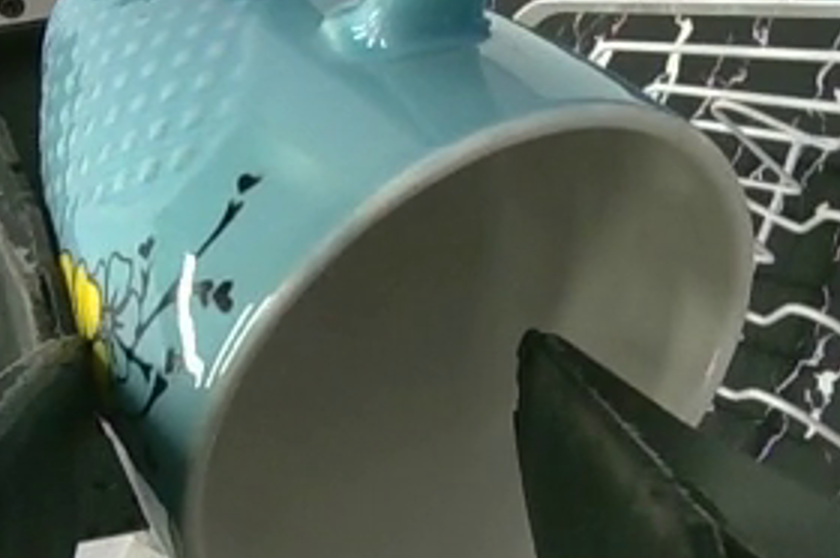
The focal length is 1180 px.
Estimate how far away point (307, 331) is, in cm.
15.4
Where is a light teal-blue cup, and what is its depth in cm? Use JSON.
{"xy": [331, 181], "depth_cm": 12.0}
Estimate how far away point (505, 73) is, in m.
0.129
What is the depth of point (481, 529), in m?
0.158
